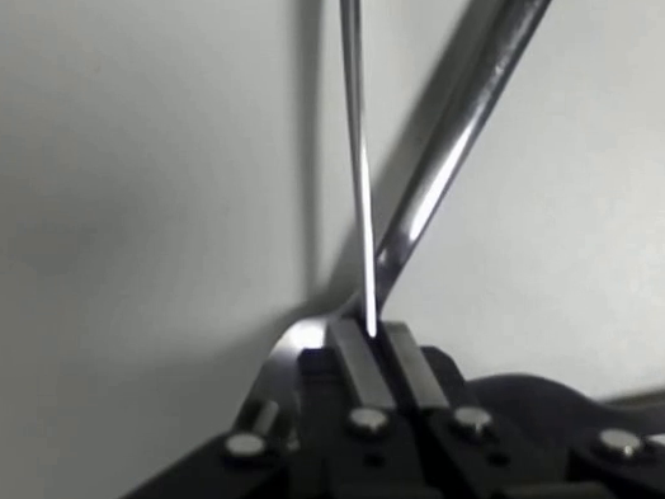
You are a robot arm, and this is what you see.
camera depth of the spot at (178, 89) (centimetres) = 17.7
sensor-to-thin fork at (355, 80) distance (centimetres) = 17.8
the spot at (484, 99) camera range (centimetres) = 17.7
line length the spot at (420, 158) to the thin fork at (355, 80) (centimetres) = 2.0
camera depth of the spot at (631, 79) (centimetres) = 18.1
